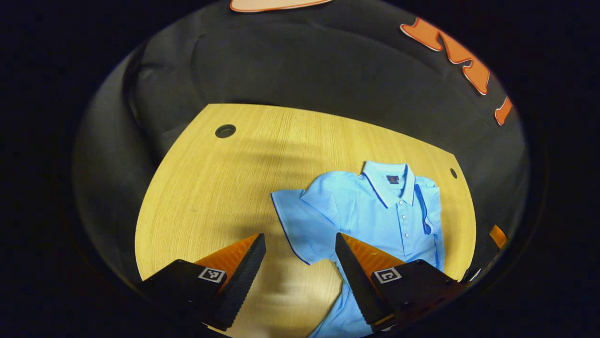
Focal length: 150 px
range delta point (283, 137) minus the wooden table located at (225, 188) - 10 cm.
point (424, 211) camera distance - 27 cm.
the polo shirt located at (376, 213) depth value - 26 cm.
